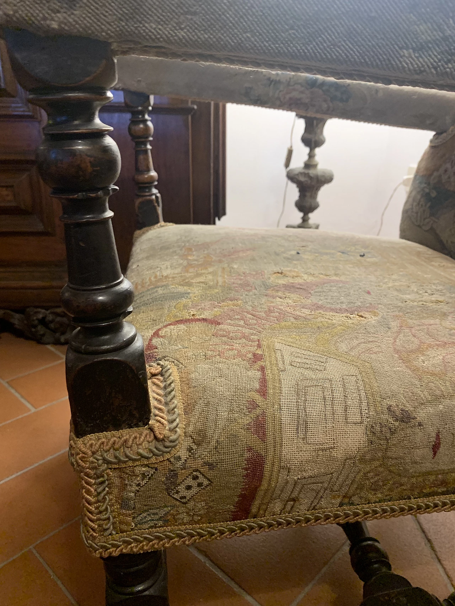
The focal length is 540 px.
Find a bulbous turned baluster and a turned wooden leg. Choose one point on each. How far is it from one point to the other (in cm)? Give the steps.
Bulbous turned baluster: at (86, 227), depth ≈ 37.7 cm
Turned wooden leg: at (144, 159), depth ≈ 75.9 cm
Offset in the image plane ≈ 14.9 cm
Depth offset = 75.9 − 37.7 = 38.2 cm
Distance = √(offset in the image plane² + depth offset²) = √(14.9² + 38.2²) = 41.0 cm
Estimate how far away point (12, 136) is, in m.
0.864
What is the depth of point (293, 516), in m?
0.422
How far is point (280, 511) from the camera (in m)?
0.420
